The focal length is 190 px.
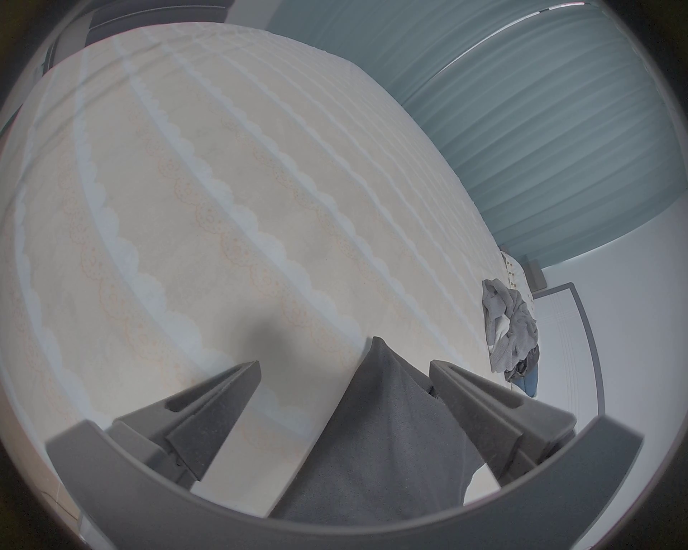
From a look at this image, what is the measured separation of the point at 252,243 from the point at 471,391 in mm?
145

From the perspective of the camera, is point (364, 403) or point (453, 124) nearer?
point (364, 403)

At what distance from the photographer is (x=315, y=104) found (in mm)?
229

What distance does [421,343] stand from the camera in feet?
0.633

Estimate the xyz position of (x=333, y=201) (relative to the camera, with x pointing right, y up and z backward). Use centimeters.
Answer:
(-1.0, 7.4, -17.8)

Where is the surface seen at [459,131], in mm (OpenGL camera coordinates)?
(781, 969, -921)

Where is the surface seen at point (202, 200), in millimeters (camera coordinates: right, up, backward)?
(-97, 52, -105)

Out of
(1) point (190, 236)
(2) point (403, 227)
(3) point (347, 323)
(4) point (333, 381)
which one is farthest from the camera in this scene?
(2) point (403, 227)

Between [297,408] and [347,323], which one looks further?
[347,323]

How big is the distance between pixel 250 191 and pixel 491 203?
159.2 centimetres

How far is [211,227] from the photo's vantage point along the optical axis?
0.345 feet

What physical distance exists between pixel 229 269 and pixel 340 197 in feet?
0.431

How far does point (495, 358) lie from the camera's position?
31.8 centimetres

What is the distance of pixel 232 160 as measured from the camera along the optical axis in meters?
0.125

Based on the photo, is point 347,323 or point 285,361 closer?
point 285,361

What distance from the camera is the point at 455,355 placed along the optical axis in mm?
233

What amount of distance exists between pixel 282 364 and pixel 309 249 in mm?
86

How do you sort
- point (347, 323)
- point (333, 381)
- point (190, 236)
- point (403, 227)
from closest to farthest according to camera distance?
1. point (190, 236)
2. point (333, 381)
3. point (347, 323)
4. point (403, 227)

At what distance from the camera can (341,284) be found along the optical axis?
15.3 cm

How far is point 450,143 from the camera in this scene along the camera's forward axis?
3.292ft

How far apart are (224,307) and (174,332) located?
0.105 ft

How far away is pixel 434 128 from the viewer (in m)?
0.989

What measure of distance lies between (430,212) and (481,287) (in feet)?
0.833
